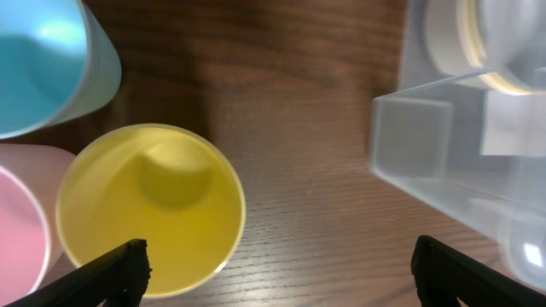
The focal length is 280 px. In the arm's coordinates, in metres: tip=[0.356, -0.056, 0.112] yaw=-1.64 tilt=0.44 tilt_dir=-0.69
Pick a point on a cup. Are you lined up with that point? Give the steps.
Cup: at (60, 60)
Where the gripper would land: (251, 217)
Gap right in the image ≈ -0.107 m
Gap up in the image ≈ 0.084 m
Image right, in the arm's axes = (cos(yaw), sin(yaw)) = (cos(-1.64), sin(-1.64)) = (-0.069, -0.998)
Image up, in the arm's axes = (-sin(yaw), cos(yaw)) = (0.998, -0.069)
Move = gap right * image right + gap up * image up = -0.107 * (-0.069, -0.998) + 0.084 * (0.998, -0.069) = (0.091, 0.101) m
Target = tip + move = (0.356, -0.056) + (0.091, 0.101) = (0.447, 0.045) m
Length of the move = sqrt(0.091^2 + 0.101^2) = 0.136 m
Lined up (within 0.02 m)? 0.136 >= 0.02, so no
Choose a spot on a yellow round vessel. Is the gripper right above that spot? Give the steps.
Yellow round vessel: at (150, 188)
Where the gripper would land: (251, 217)
Gap right in the image ≈ -0.057 m
Gap up in the image ≈ -0.001 m
Image right, in the arm's axes = (cos(yaw), sin(yaw)) = (cos(-1.64), sin(-1.64)) = (-0.069, -0.998)
Image up, in the arm's axes = (-sin(yaw), cos(yaw)) = (0.998, -0.069)
Move = gap right * image right + gap up * image up = -0.057 * (-0.069, -0.998) + (-0.001) * (0.998, -0.069) = (0.003, 0.057) m
Target = tip + move = (0.356, -0.056) + (0.003, 0.057) = (0.359, 0.001) m
Length of the move = sqrt(0.003^2 + 0.057^2) = 0.057 m
Lined up (within 0.02 m)? 0.057 >= 0.02, so no
